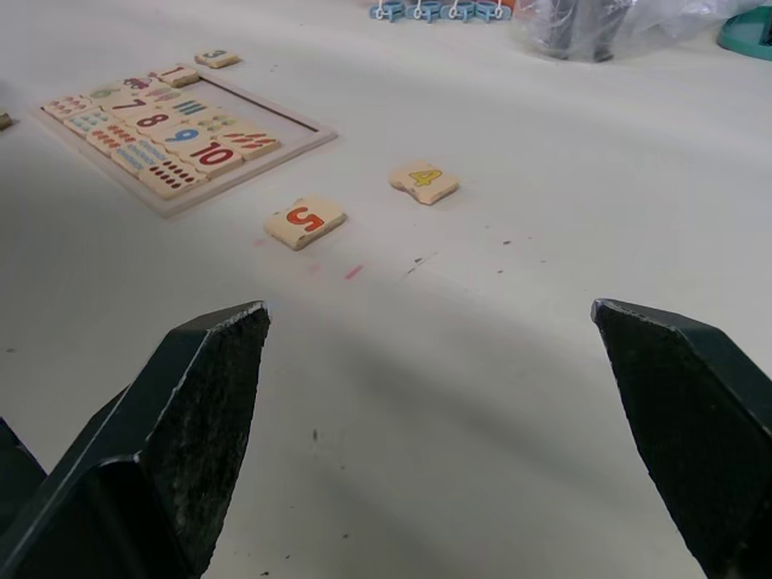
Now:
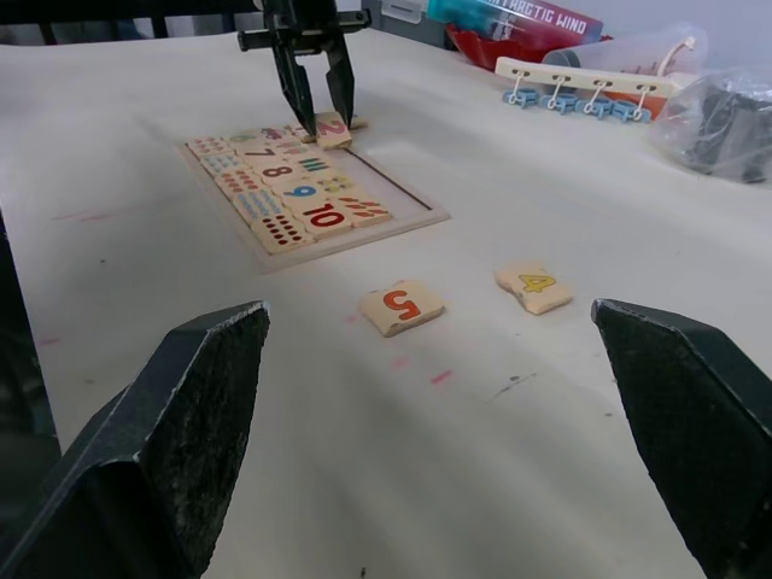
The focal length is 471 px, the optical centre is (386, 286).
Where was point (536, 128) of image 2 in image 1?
[406, 39]
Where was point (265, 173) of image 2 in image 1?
[140, 123]
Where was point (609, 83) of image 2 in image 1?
out of view
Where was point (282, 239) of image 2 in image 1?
[175, 183]
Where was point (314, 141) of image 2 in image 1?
[185, 84]
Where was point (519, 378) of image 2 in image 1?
[422, 259]
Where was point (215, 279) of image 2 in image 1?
[113, 234]
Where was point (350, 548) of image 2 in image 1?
[299, 423]
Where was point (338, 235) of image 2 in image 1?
[231, 170]
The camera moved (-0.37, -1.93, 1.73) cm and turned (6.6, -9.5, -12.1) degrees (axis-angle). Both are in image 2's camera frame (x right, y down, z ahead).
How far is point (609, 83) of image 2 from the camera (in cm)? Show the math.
In image 1: out of view, so can't triangulate
Depth ≈ 48.1 cm
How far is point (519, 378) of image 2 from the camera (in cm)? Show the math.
In image 1: (422, 259)
Lens distortion: small
Corrected for the turn = (422, 259) rotated by (-6.6, 9.5, 12.1) degrees = (501, 330)
Disparity in y = 330 - 378 = -48 px
Pixels from centre = 330 - 286 = 44 px
Depth = (focal length × move down - pixels from centre × move ahead) / disparity = (471 × (-1.93) - 44 × 1.73) / (-48) = (-909.03 - 76.12) / (-48) = -985.15 / (-48) = 20.5 cm
